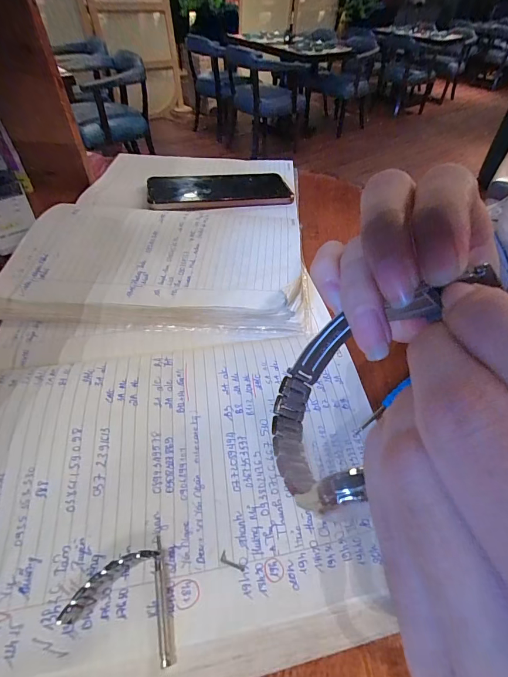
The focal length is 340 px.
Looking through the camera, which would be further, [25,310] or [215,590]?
[25,310]

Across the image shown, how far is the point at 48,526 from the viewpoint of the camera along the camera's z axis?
0.18 meters

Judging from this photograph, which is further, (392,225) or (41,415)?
(41,415)

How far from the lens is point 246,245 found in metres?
0.33

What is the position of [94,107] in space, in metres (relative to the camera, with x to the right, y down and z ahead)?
(-1.063, -1.551, 2.327)

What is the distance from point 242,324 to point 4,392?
0.15m

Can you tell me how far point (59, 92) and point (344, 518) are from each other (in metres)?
0.47

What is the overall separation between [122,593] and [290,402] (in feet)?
0.40

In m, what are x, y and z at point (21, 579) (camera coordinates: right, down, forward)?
(-0.105, 0.109, 0.164)

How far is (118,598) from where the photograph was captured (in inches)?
6.38

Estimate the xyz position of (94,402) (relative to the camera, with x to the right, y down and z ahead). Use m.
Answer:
(-0.094, 0.038, 0.210)

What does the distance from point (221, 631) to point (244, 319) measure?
0.18 m

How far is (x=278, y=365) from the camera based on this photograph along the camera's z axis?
23.7 centimetres

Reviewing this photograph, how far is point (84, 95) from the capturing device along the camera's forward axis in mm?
2249

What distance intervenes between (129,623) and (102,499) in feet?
0.18

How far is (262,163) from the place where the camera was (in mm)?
495

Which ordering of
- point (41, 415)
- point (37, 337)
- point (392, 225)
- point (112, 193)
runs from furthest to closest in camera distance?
point (112, 193), point (37, 337), point (41, 415), point (392, 225)

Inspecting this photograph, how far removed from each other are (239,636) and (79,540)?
87 mm

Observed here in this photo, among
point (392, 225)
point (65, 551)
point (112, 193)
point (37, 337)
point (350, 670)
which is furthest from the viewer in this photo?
point (112, 193)

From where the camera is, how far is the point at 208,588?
0.16m

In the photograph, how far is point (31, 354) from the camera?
0.812 feet

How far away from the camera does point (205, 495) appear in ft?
0.62

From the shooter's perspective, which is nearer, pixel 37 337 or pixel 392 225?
pixel 392 225
